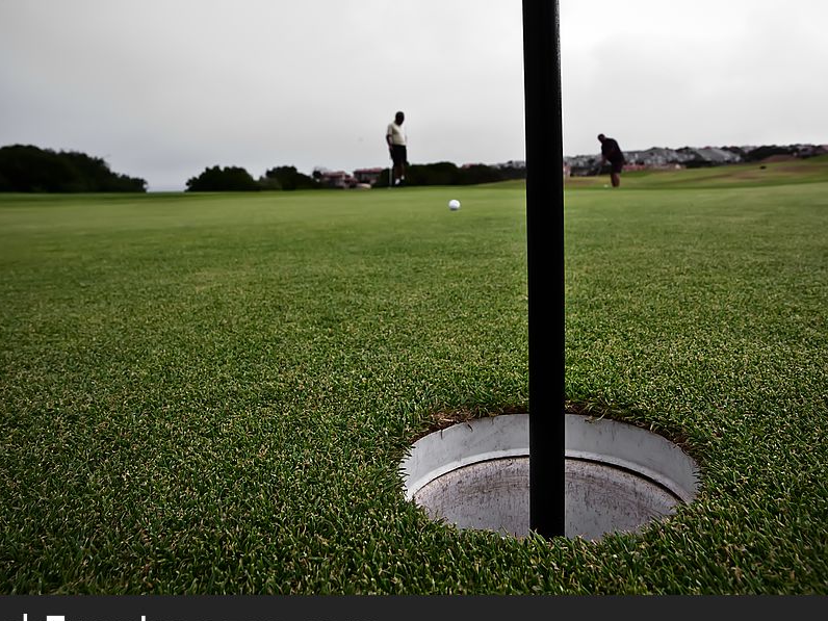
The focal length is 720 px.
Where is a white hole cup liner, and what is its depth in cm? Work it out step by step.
Position in the image: (592, 476)
Edge pixels: (403, 472), (696, 479)
Size in the image = √((696 - 403)² + (479 - 472)²) = 293 px
Real size ≈ 10.8 cm
Distance = focal length × real size / size in the image = 720 × 10.8 / 293 = 26.5 cm
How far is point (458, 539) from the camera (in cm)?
18.8
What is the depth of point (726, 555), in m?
0.178
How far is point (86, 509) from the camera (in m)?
0.209
